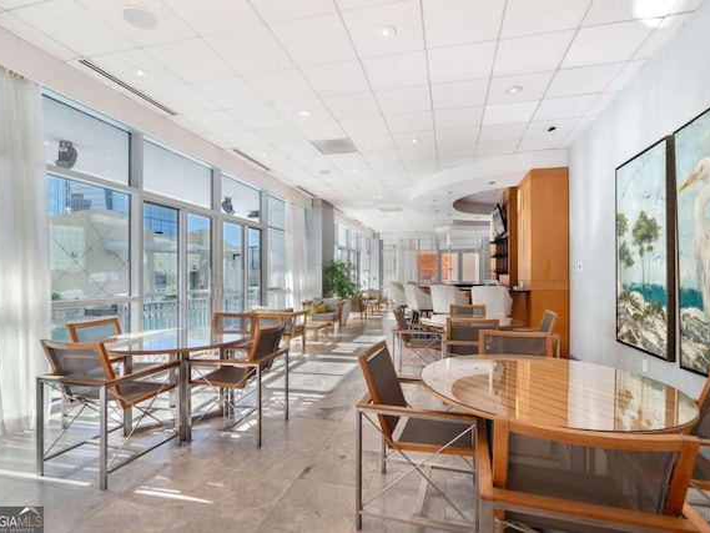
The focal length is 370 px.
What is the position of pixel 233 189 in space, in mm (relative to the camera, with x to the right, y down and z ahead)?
(-2305, -1478, 7109)

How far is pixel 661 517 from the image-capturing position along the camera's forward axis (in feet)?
3.11

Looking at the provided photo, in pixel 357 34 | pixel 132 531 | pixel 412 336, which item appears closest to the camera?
pixel 132 531

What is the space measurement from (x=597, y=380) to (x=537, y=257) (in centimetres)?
428

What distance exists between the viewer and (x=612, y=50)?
3.21m

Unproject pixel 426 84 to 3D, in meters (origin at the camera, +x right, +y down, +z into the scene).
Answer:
(0.74, -1.89, 3.81)

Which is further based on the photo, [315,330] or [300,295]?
[300,295]

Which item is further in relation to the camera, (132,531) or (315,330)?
(315,330)

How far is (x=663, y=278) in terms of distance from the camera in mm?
3039

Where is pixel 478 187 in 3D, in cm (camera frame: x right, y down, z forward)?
(238, -151, 705)

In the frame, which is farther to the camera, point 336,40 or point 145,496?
point 336,40

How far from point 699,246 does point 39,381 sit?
4.52 meters

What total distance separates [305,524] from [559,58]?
4122 millimetres

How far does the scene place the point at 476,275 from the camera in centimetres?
1593

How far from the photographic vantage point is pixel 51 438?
2.99m

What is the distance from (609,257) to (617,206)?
623mm

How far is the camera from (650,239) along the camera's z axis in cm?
324

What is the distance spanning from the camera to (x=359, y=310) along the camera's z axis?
10.7 m

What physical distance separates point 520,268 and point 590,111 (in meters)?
3.04

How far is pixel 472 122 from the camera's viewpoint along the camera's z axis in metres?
4.77

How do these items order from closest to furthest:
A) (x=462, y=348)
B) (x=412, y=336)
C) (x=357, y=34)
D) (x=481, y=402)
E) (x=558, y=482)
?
1. (x=558, y=482)
2. (x=481, y=402)
3. (x=357, y=34)
4. (x=462, y=348)
5. (x=412, y=336)

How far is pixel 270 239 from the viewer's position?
846cm

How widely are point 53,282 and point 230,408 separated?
2.20m
